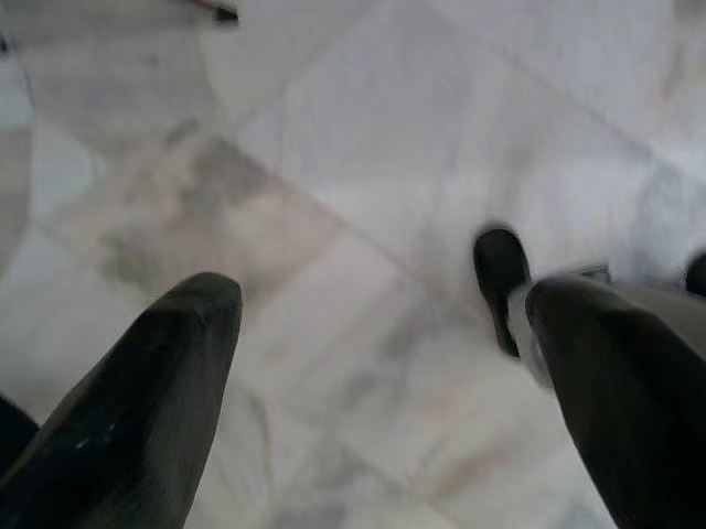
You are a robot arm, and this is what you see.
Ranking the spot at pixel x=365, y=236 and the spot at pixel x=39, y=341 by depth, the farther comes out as the spot at pixel x=39, y=341.
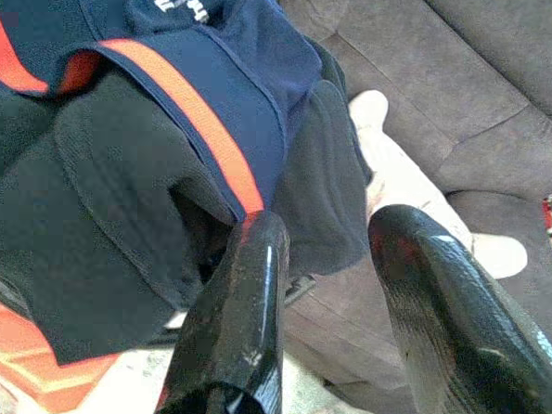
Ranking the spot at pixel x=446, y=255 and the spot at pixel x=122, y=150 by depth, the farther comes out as the spot at pixel x=122, y=150.
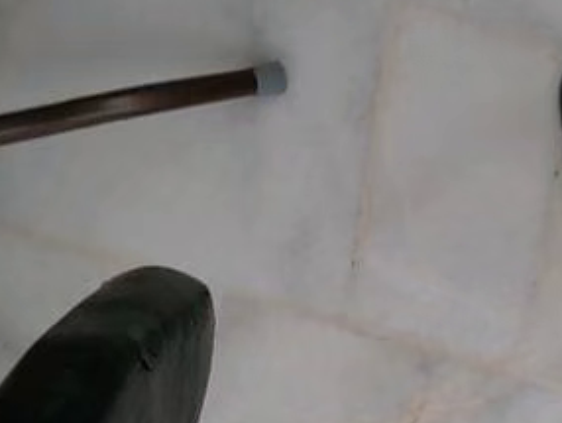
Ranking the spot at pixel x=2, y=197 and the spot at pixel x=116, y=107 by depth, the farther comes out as the spot at pixel x=2, y=197.
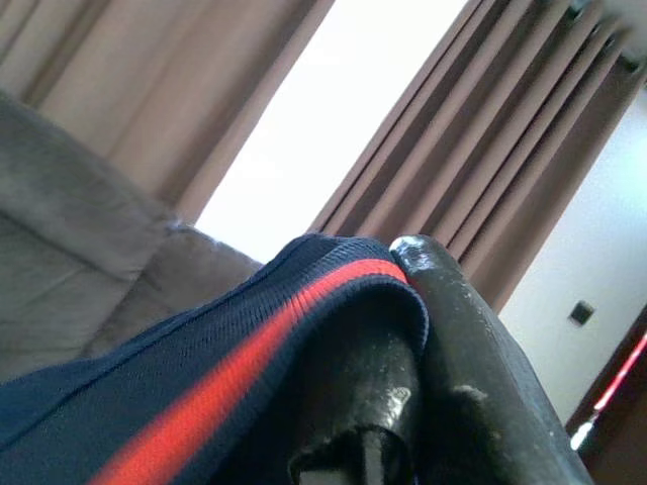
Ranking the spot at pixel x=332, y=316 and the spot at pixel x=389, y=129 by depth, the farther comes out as the spot at pixel x=389, y=129.
